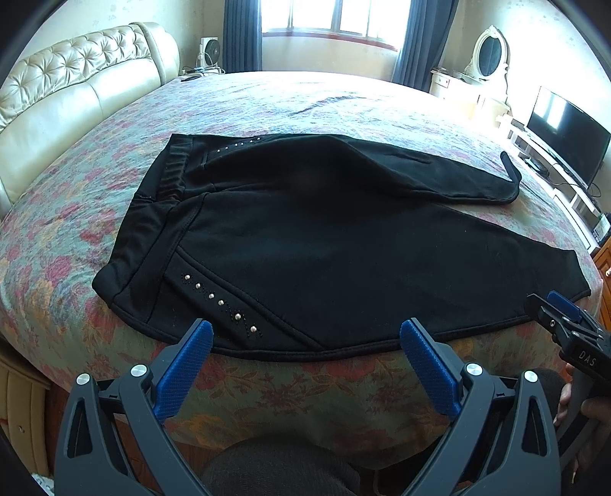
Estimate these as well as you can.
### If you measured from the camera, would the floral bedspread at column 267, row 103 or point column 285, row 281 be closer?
point column 285, row 281

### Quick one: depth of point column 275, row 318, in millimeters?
about 178 mm

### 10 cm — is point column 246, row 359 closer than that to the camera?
no

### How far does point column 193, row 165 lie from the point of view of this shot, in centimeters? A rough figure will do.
about 31 cm

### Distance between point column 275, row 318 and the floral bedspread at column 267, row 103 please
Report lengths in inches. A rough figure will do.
about 26 in

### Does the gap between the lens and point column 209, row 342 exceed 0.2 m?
no

